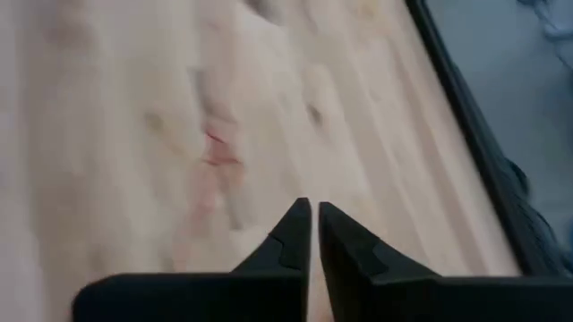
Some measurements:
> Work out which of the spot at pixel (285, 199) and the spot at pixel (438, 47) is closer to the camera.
The spot at pixel (285, 199).
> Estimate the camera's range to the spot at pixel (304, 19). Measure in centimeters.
40.3 cm.
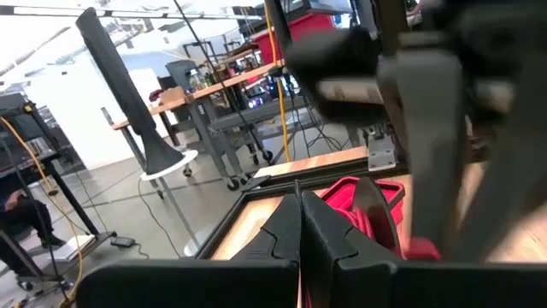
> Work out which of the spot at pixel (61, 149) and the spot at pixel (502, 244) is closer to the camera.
The spot at pixel (502, 244).
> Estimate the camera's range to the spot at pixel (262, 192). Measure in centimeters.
62.9 cm.
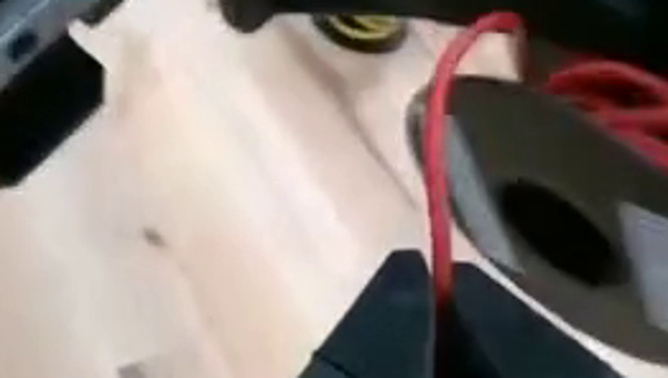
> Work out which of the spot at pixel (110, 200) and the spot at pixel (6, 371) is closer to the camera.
The spot at pixel (6, 371).
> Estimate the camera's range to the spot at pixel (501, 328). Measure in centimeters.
8.4 cm.
